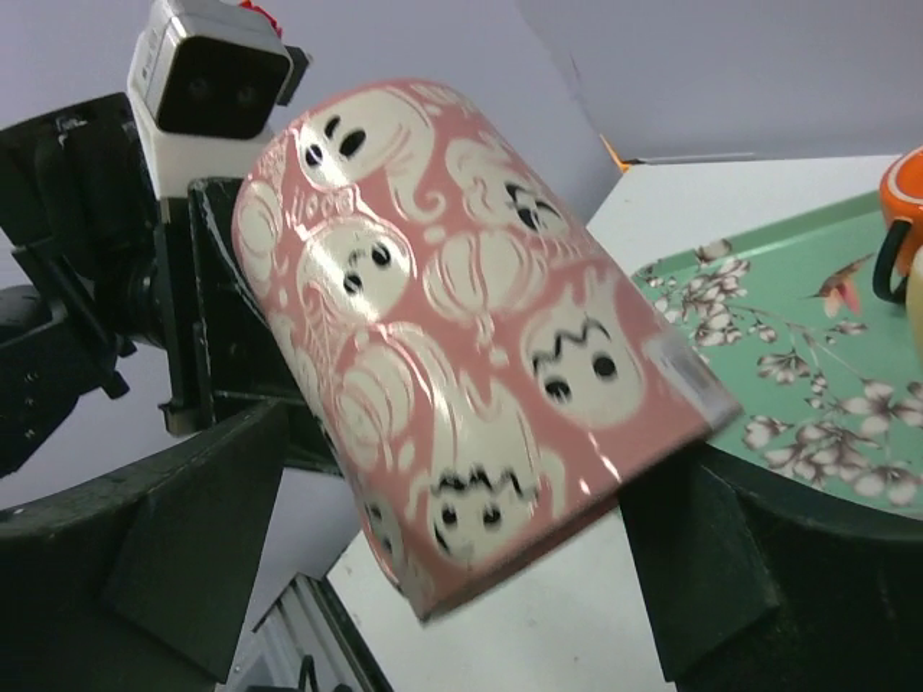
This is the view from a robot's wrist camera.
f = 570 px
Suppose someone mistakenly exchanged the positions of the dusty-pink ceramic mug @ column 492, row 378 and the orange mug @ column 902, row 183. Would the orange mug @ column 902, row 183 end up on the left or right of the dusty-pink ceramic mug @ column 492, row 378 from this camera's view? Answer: left
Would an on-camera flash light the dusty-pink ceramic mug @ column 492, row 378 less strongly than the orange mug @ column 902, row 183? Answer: no
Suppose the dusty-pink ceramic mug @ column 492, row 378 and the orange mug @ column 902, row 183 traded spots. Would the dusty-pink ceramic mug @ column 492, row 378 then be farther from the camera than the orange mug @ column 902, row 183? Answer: yes
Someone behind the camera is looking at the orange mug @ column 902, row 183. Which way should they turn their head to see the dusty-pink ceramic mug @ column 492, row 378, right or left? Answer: left
